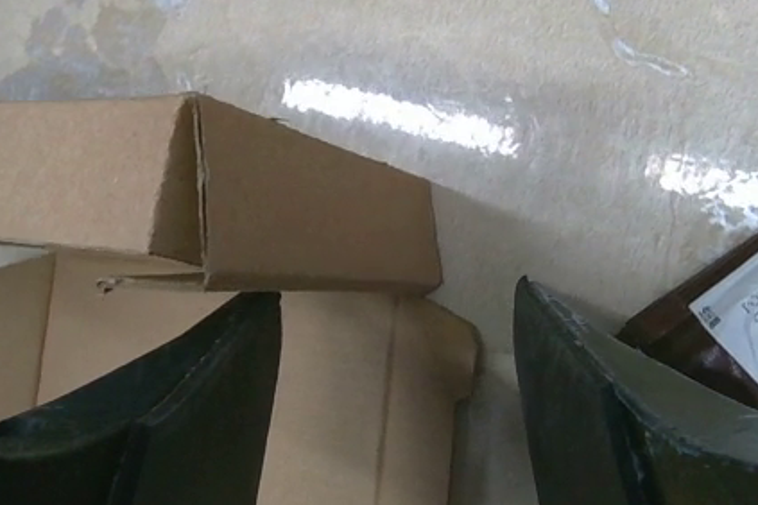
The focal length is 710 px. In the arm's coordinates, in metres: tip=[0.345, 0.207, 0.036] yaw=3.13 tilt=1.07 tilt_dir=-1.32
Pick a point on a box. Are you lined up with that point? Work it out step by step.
Box: pixel (167, 205)
Spot straight below the gripper: (392, 296)
Error right in the image: about -0.003 m
Error up in the image: about 0.012 m
Image right, in the arm's axes = (cos(yaw), sin(yaw)) = (cos(3.13), sin(3.13)) = (-1.000, 0.012)
Image up, in the arm's axes = (-sin(yaw), cos(yaw)) = (-0.012, -1.000)
Move = error right * image right + error up * image up = -0.003 * (-1.000, 0.012) + 0.012 * (-0.012, -1.000) = (0.003, -0.012) m
New position = tip + move = (0.345, 0.207) + (0.003, -0.012) = (0.348, 0.195) m
Distance to move = sqrt(0.003^2 + (-0.012)^2) = 0.012 m
Lined up (within 0.02 m)? 0.012 < 0.02, so yes
